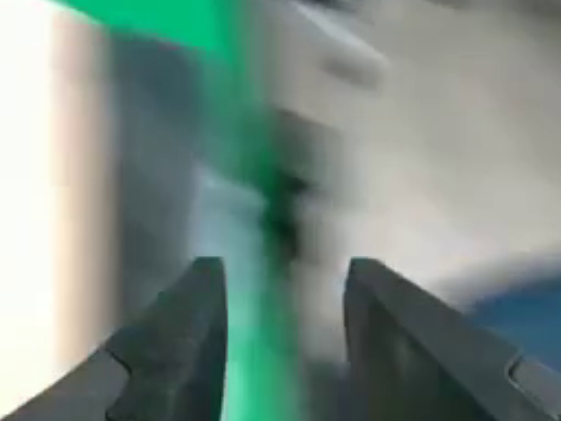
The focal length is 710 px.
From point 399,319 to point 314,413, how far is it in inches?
11.50

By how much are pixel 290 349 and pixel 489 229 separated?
1444mm

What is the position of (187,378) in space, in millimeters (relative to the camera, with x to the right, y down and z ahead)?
(-9, 16, 68)

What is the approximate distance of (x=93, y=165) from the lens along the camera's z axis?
366 millimetres

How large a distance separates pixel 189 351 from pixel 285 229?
30.2 centimetres

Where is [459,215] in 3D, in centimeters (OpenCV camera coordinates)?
(40.9, 1.0, 171.6)

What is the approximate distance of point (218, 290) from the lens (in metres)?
0.091

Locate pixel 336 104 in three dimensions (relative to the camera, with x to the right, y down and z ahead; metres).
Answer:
(0.131, -0.260, 1.745)

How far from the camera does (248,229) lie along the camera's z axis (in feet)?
1.279

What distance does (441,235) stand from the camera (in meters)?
1.662

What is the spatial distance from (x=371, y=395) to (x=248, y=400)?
0.268 m

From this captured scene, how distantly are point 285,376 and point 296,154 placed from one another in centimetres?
11.3

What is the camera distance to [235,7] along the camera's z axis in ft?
1.641

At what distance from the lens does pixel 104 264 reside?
34.5cm

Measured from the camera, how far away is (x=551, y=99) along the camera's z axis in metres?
2.121

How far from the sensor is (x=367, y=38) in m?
1.934

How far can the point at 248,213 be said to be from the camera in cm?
39.4
